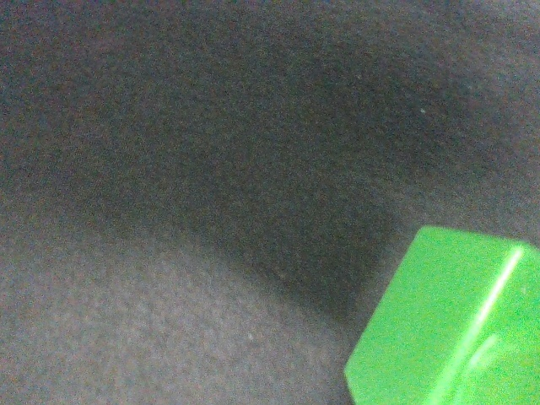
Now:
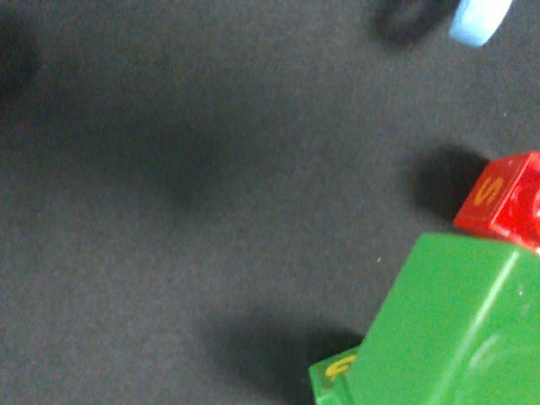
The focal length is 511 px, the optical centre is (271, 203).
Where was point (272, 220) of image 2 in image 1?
out of view
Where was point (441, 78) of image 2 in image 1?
out of view
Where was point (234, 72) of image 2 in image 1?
out of view
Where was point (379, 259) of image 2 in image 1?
out of view
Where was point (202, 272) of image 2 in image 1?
out of view
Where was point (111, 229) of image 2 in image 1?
out of view
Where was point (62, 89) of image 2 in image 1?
out of view
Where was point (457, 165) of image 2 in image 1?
out of view
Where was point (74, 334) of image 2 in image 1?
out of view
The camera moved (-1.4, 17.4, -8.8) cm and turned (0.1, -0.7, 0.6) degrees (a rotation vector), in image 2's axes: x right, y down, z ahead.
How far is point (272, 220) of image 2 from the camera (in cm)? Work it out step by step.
Same point in image 1: out of view, so can't triangulate
Estimated depth ≈ 21.9 cm
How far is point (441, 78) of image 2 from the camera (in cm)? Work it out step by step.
Same point in image 1: out of view, so can't triangulate
Estimated depth ≈ 21.7 cm
